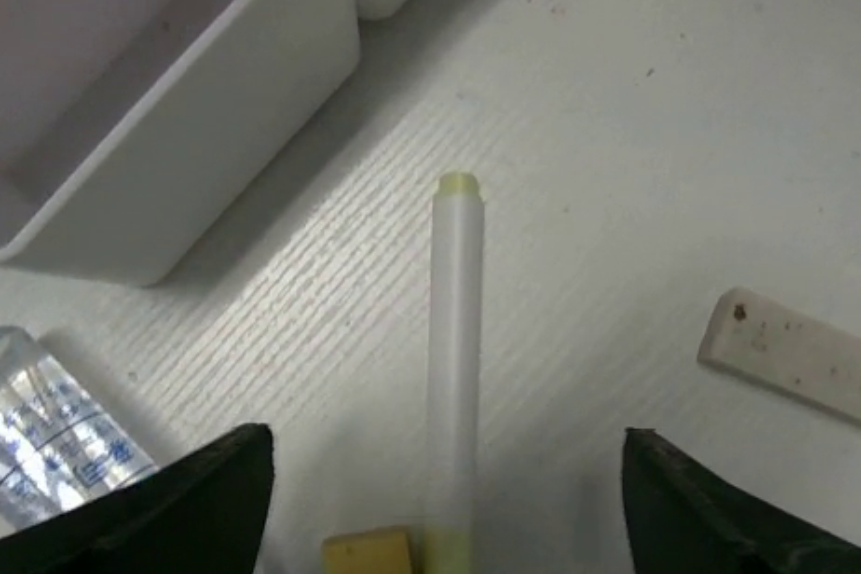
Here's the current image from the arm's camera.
Q: lateral offset of the white organiser tray seen at (101, 66) from the end effector's fingertips. Answer: 89 mm left.
If we only count the gripper's forward direction, how far is the white organiser tray seen at (101, 66) from the fingertips? Answer: 92 mm.
How far do the arm's fingertips sit from the white stick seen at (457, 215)? Answer: 71 mm.
